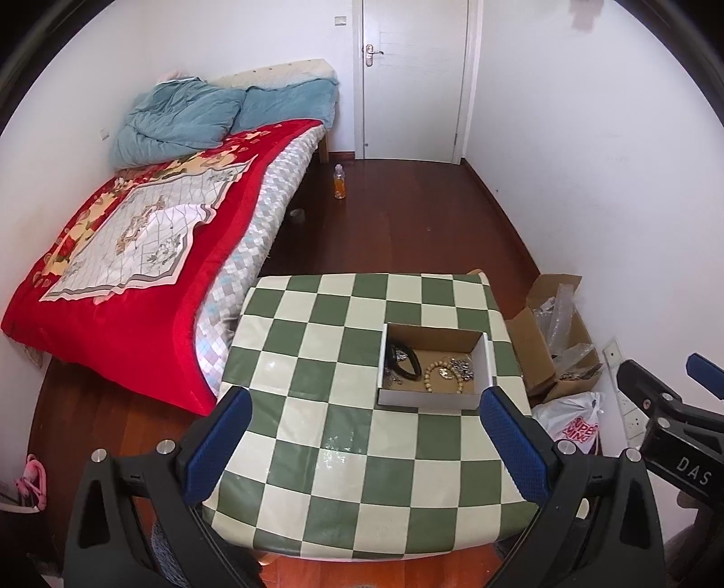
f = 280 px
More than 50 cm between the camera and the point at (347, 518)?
No.
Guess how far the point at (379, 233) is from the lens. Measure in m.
About 1.444 m.
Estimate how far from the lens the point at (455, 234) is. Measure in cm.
145.6 cm, roughly.
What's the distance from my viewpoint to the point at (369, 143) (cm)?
About 202.2 cm.
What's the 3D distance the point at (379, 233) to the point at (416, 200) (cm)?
Roughly 45.9 cm in a straight line.
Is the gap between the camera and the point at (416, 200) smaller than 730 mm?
No.
